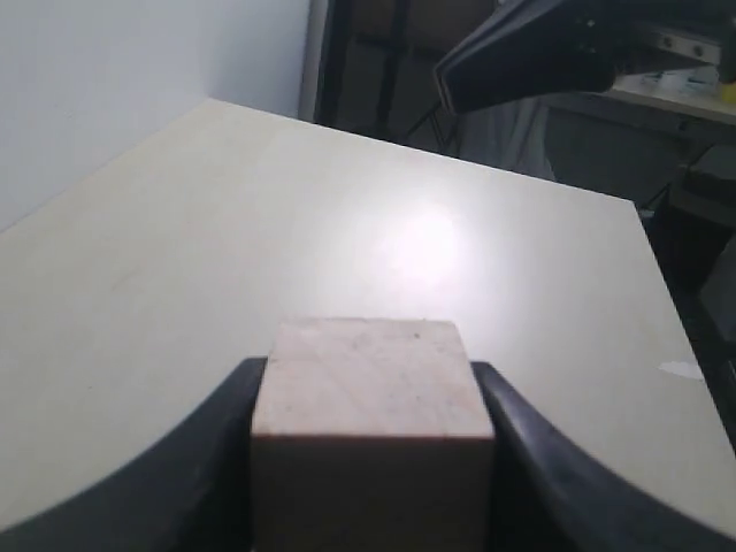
A straight line from the surface at (620, 299) to the surface at (174, 227) would be 50 centimetres long.
A straight line from the surface at (83, 427) to the surface at (140, 298) would be 14 centimetres long.
A straight line from the surface at (193, 74) to the surface at (116, 361) would be 54 centimetres long.
